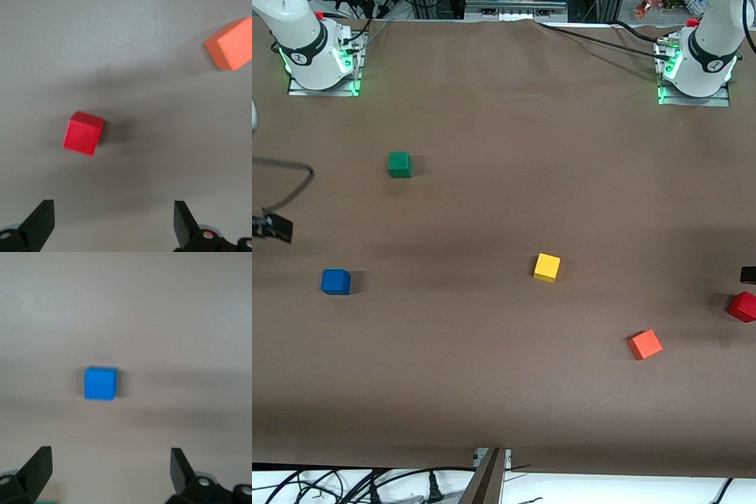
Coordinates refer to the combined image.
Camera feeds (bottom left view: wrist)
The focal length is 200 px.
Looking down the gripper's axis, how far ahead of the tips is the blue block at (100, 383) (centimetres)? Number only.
17.5
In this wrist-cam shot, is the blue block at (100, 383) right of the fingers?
nope
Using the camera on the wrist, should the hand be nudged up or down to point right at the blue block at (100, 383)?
up
